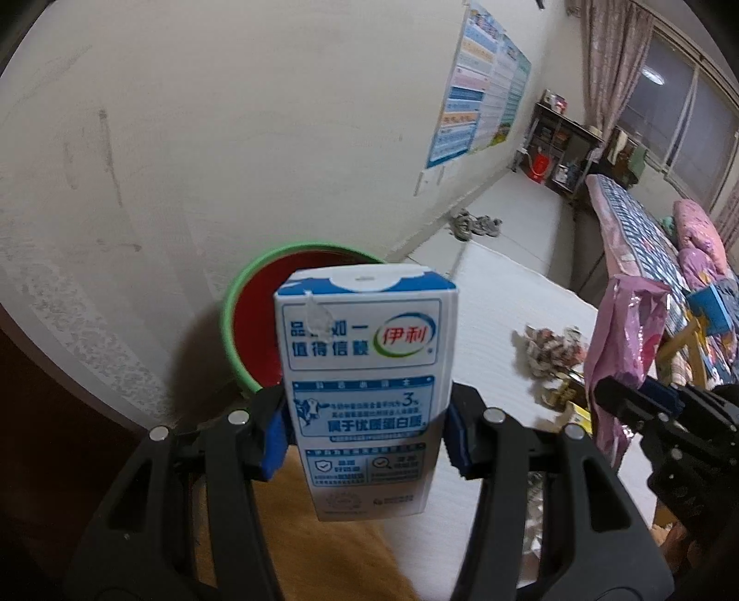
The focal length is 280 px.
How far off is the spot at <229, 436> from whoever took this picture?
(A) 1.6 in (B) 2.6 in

B

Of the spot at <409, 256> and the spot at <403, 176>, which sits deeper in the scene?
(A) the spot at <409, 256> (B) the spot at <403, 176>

A

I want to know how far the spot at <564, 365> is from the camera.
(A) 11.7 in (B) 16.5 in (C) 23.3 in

A

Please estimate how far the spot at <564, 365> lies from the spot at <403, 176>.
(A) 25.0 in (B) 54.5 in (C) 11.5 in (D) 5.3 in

A

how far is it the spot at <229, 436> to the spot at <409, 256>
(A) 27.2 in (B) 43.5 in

B

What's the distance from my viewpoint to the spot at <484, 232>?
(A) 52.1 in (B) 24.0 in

A

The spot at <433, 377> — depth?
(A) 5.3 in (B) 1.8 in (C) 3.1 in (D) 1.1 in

C

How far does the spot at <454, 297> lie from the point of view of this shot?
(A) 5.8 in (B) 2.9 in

B

